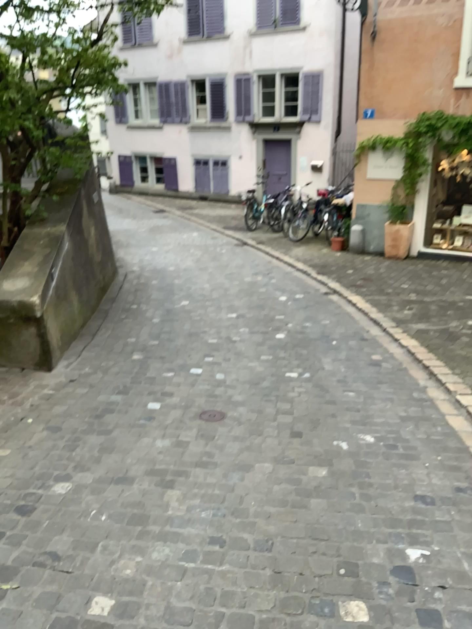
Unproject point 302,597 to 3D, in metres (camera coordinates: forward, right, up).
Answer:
(1.94, 0.25, -1.07)

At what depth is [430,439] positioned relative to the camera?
3102mm

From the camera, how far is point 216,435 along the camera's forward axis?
3129mm

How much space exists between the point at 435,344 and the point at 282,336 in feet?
4.37

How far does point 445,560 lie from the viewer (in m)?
2.11

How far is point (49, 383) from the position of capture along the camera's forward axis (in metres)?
3.84

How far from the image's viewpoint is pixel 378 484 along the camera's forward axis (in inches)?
104

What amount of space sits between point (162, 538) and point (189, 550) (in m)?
0.14

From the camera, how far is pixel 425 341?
15.3 ft

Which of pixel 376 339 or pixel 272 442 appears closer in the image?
pixel 272 442

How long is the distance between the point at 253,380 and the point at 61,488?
1742 millimetres

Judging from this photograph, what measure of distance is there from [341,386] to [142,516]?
1979 millimetres

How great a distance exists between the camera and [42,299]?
13.0 ft

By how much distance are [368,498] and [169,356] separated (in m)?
2.23

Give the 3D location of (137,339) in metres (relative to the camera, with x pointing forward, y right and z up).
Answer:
(4.62, -0.85, -0.28)

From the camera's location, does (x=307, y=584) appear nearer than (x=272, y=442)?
Yes

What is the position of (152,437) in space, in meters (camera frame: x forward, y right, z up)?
(3.09, -0.48, -0.76)

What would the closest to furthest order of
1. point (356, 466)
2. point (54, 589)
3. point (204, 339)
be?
point (54, 589) → point (356, 466) → point (204, 339)

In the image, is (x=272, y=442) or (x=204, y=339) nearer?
(x=272, y=442)

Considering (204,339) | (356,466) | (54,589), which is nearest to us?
(54,589)

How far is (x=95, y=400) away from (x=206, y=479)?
47.8 inches

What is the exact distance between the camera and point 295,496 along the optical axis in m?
2.53

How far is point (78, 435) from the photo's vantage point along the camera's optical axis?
3104 mm
